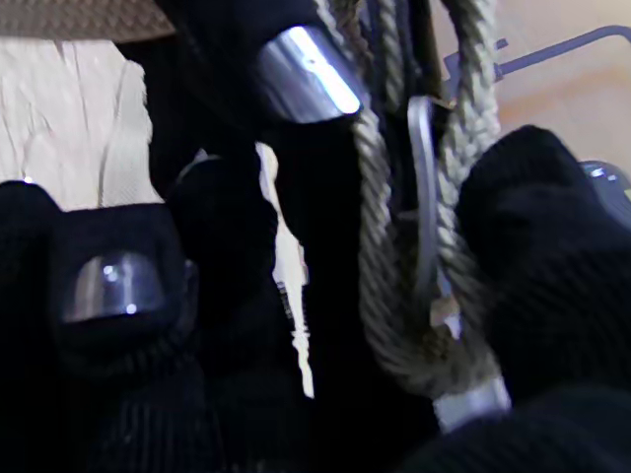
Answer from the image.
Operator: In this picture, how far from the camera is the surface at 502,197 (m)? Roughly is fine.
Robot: The z-distance from the camera to the surface at 502,197 is 0.09 m.
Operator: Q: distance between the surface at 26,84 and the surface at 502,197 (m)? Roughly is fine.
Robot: The actual distance between the surface at 26,84 and the surface at 502,197 is close to 0.39 m.
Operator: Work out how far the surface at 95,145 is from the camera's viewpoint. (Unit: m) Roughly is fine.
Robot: Measured from the camera, the surface at 95,145 is 0.45 m away.
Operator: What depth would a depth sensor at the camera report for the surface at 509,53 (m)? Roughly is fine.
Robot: Relative to the camera, the surface at 509,53 sits at a depth of 0.49 m.
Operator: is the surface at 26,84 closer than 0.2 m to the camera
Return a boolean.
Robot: False
